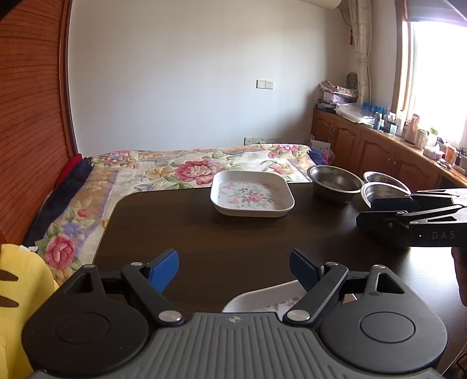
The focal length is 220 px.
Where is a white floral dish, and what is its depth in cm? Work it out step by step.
Position in the image: (247, 194)
Opposite edges: (210, 192), (292, 195)
Size in the image = sqrt((292 - 210)**2 + (195 - 192)**2) = 82 px
True size ~ 15.0 cm
Depth = focal length * true size / size in the image = 220 * 15.0 / 82 = 40.2 cm
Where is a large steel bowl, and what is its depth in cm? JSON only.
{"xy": [370, 177], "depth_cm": 47.1}
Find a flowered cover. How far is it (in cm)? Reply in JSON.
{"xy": [69, 245], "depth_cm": 52.4}
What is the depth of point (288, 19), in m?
1.520
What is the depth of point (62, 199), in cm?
65.7
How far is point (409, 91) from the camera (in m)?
1.304
